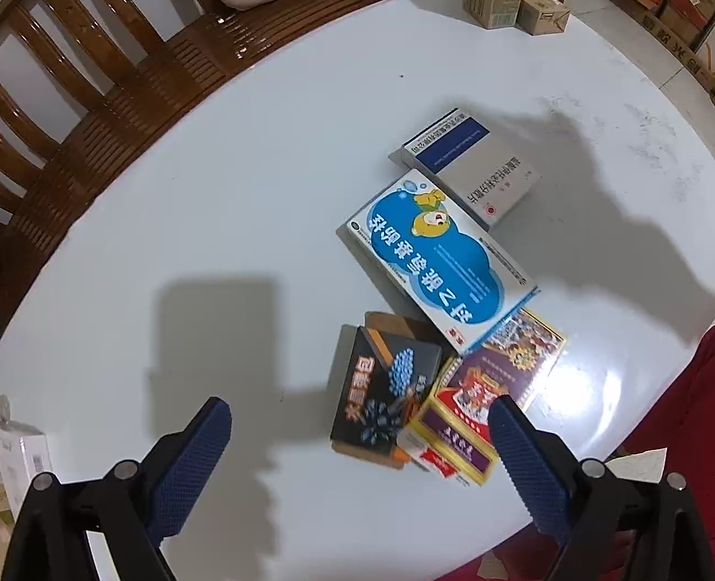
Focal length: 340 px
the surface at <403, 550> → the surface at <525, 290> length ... 19.8 centimeters.
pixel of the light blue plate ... Can't see any light blue plate.
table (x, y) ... <252, 168>
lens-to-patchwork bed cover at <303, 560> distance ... Not found.
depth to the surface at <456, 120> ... 22.1 centimeters.
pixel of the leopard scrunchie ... Can't see any leopard scrunchie.
